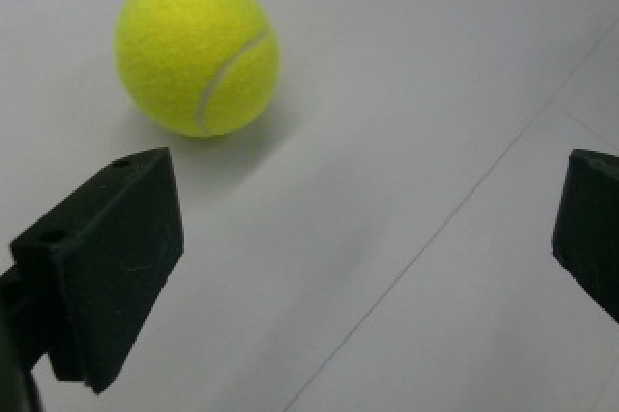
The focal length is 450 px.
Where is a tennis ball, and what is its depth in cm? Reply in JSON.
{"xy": [195, 52], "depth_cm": 16.1}
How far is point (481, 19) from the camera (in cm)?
27.7
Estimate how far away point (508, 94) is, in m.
0.252
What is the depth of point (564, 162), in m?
0.237
